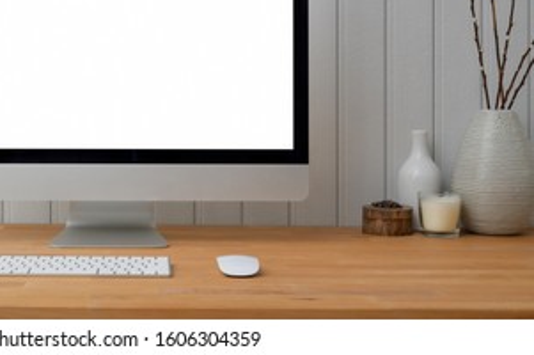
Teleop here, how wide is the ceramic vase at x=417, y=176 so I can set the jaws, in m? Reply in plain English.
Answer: The physical width of the ceramic vase at x=417, y=176 comes out to 0.074 m.
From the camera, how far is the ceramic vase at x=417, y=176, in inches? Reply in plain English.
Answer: The ceramic vase at x=417, y=176 is at a depth of 82.5 in.
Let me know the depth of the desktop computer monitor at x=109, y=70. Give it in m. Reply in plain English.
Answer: The desktop computer monitor at x=109, y=70 lies at roughly 1.935 m from the camera.
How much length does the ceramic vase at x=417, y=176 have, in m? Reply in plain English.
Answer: The maximum extent of the ceramic vase at x=417, y=176 is roughly 0.166 m.
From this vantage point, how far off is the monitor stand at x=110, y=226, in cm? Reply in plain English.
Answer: The z-distance from the camera to the monitor stand at x=110, y=226 is 204.2 cm.
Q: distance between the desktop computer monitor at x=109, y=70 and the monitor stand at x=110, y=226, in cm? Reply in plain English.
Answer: The straight-line distance between the desktop computer monitor at x=109, y=70 and the monitor stand at x=110, y=226 is 28.0 cm.
